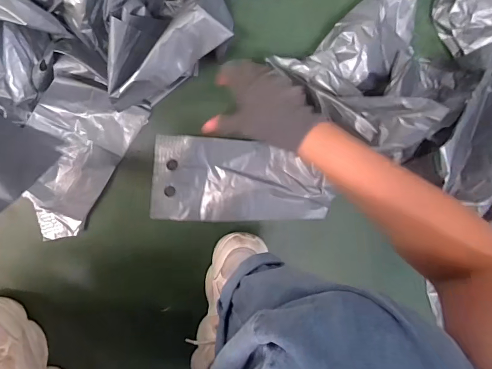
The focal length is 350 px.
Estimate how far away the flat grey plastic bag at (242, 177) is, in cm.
58.0
